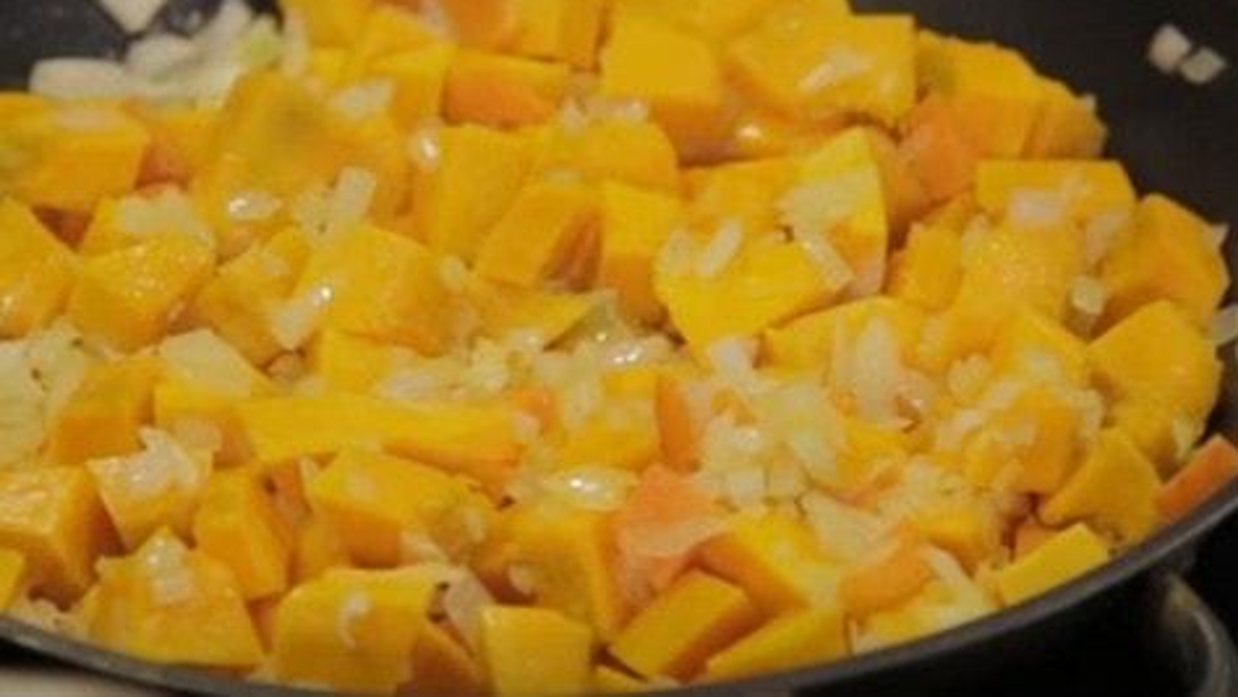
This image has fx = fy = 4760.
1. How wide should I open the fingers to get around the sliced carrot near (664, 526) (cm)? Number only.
1.6
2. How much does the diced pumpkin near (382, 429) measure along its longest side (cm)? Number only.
4.1
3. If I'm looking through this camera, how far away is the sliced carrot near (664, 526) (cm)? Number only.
69.4
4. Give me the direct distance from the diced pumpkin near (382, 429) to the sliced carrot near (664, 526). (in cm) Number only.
4.5
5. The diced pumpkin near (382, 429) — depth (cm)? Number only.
70.7
